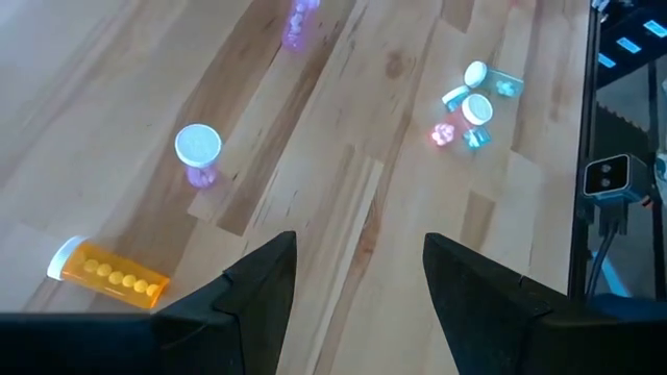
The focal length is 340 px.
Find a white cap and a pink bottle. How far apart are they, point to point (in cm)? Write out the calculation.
White cap: pixel (198, 144), depth ≈ 20.2 cm
Pink bottle: pixel (295, 25), depth ≈ 31.9 cm
Difference in the image plane ≈ 13.6 cm
Depth difference = 31.9 - 20.2 = 11.7 cm
Total distance = √(difference in the image plane² + depth difference²) = √(13.6² + 11.7²) = 17.9 cm
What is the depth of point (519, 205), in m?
0.35
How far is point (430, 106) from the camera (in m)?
0.35
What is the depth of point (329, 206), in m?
0.28
